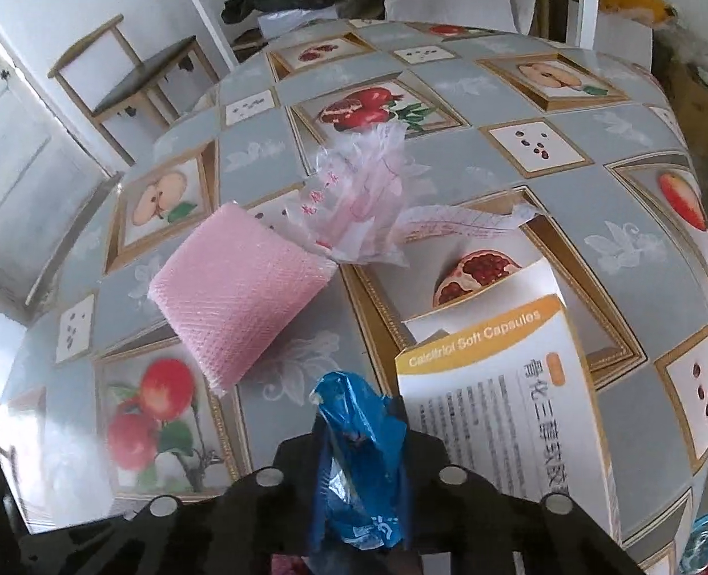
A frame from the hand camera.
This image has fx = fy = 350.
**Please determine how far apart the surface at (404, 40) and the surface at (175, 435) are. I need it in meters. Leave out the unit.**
0.496

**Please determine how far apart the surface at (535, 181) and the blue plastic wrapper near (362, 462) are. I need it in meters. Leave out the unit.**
0.208

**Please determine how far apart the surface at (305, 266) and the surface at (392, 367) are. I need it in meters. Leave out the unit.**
0.066

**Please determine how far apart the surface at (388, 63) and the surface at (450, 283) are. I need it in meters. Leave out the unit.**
0.299

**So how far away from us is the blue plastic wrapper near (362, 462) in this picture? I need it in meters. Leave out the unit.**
0.094

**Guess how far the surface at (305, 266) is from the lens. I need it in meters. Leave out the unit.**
0.174

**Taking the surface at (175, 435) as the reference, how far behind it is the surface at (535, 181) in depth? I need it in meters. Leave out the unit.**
0.034

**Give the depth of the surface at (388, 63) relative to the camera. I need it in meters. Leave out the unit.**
0.341

